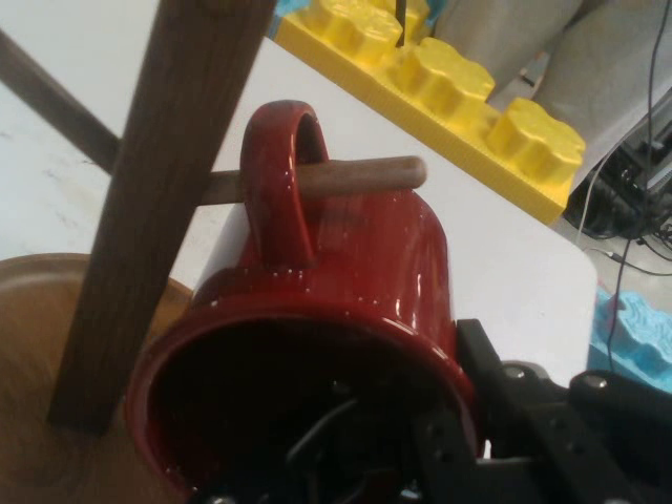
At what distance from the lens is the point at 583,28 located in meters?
0.94

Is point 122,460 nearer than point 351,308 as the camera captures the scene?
No

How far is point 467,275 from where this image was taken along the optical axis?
17.87 inches

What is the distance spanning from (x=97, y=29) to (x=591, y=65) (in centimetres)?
72.5

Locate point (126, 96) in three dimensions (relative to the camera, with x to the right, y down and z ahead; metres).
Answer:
(-0.139, -0.102, 0.423)

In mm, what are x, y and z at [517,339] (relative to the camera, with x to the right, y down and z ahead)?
(121, 60, 428)

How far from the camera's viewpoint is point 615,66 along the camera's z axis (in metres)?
0.91

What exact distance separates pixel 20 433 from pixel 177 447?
3.67 inches

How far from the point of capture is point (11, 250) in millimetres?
301

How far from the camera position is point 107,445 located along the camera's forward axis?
0.24 metres

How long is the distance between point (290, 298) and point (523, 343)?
1.073 feet

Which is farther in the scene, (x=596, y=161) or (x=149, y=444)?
(x=596, y=161)

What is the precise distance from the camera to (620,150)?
1925 millimetres

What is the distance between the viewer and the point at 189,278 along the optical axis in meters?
0.34

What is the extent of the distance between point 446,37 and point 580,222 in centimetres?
108.8

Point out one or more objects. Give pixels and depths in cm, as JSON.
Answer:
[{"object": "peg", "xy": [361, 174], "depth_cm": 17.5}]

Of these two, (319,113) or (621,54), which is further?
(621,54)

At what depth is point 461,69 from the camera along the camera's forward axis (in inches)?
33.96
